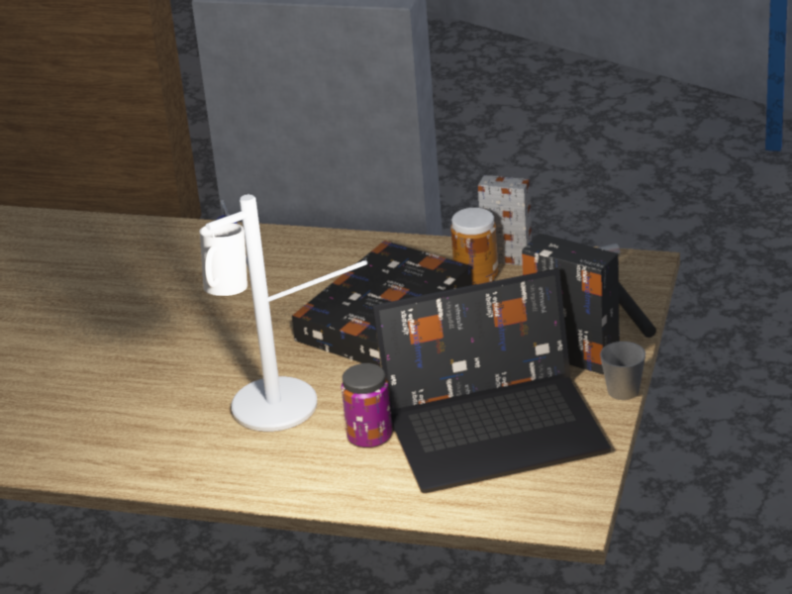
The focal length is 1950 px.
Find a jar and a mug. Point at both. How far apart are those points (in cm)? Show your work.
Jar: at (366, 405), depth: about 321.8 cm
Mug: at (224, 259), depth: about 314.1 cm
Gap across the image: about 33.1 cm
Depth gap = 321.8 - 314.1 = 7.7 cm
Distance = sqrt(gap across the image^2 + depth gap^2) = sqrt(33.1^2 + 7.7^2) = 34.0 cm
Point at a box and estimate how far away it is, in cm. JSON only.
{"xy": [374, 282], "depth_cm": 360.0}
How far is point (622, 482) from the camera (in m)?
3.151
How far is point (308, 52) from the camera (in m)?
4.812
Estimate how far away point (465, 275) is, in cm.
362.0
